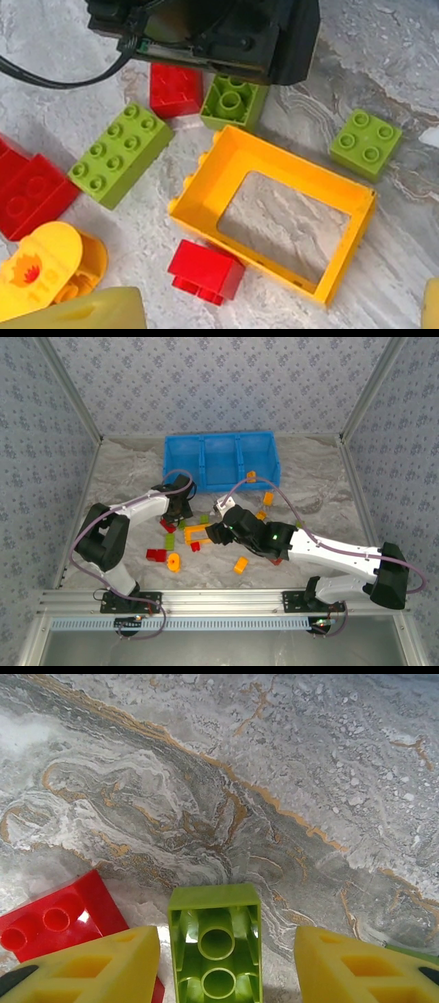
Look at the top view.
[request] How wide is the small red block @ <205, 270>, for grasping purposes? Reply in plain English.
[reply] Probably around 1.6 inches.
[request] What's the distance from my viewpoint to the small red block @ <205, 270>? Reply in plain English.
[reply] Somewhere near 10.3 inches.
